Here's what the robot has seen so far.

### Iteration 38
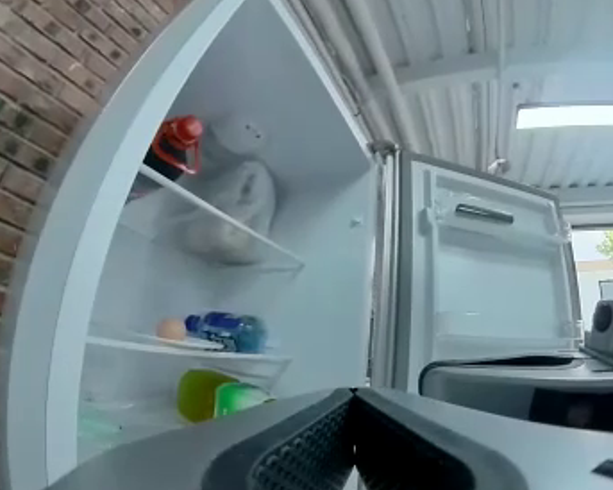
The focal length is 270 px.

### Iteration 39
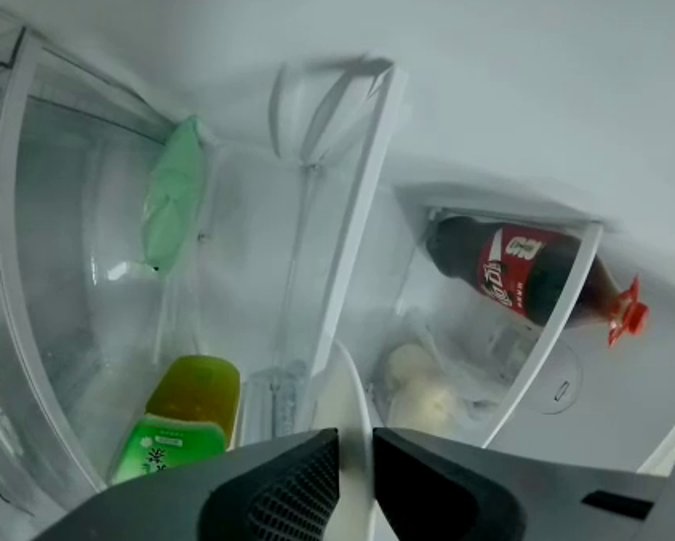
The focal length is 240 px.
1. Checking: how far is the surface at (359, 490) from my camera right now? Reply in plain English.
The estimated depth of the surface at (359, 490) from the camera is 3.2 in.
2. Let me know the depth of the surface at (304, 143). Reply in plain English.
The range from the camera to the surface at (304, 143) is 9.4 in.
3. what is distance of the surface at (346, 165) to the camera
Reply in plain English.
The estimated depth of the surface at (346, 165) from the camera is 12.0 in.
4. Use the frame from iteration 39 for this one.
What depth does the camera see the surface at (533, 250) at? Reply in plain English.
Measured from the camera, the surface at (533, 250) is 7.9 in away.
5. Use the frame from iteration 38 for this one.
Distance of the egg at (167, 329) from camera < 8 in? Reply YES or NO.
NO
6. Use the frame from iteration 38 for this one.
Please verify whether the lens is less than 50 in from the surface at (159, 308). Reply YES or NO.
YES
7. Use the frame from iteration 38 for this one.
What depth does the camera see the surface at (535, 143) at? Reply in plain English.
The surface at (535, 143) appears at a camera distance of 75.6 in.
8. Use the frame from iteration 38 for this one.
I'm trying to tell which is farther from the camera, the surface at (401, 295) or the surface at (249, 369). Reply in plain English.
Between the surface at (249, 369) and the surface at (401, 295), the one that lies farther from the camera is the surface at (249, 369).
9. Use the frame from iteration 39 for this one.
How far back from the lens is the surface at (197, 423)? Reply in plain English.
By my estimate, the surface at (197, 423) is 8.1 in from the camera.
